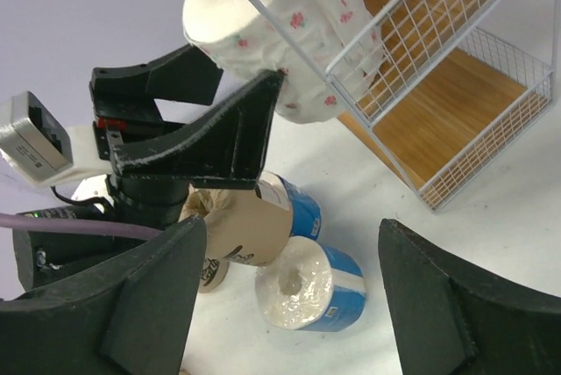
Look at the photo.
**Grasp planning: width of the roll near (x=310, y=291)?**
approx. 137 millimetres

